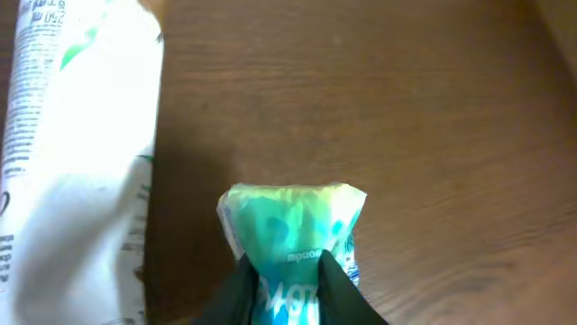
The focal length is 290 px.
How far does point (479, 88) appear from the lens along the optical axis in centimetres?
31.4

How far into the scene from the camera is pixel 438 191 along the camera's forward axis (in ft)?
0.752

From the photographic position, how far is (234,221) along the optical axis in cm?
8.8

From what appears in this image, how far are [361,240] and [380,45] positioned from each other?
0.171m

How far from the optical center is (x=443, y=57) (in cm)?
29.8

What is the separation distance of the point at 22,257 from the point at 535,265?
13.72 inches

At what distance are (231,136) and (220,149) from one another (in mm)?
10

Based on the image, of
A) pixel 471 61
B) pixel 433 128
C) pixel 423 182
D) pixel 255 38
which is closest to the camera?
pixel 255 38

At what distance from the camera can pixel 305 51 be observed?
21.1 centimetres

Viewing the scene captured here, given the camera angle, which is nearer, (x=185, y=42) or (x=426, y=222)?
(x=185, y=42)

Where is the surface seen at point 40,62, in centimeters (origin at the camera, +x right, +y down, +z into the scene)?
(-8.1, -3.2, 9.3)

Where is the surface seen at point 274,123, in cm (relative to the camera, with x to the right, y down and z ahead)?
(-0.9, -2.5, 18.0)

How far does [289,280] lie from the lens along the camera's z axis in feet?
0.265

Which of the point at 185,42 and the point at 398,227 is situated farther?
the point at 398,227

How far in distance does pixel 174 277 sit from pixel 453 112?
27.2 centimetres

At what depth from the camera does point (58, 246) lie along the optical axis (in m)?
0.089

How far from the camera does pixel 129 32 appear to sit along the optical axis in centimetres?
10.9

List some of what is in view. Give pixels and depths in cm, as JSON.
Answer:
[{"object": "white bottle", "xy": [73, 162], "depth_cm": 9.3}, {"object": "green packet", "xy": [293, 221], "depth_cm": 8.4}]
